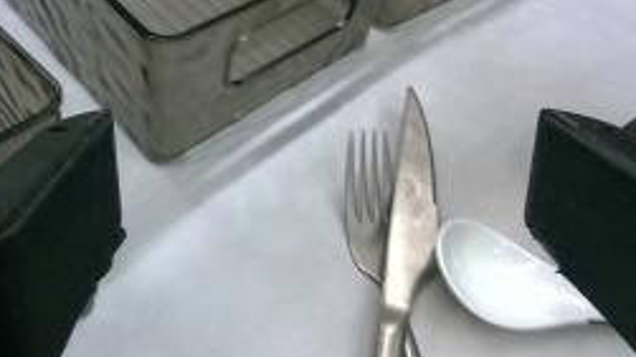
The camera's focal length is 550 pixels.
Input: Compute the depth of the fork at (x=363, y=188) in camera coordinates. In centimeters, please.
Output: around 25.3 cm
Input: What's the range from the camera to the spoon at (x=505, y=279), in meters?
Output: around 0.230 m
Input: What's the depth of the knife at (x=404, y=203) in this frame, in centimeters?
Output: around 23.7 cm
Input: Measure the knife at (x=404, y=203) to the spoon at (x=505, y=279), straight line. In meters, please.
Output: around 0.052 m
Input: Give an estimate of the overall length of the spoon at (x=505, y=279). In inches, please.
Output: around 2.5 in
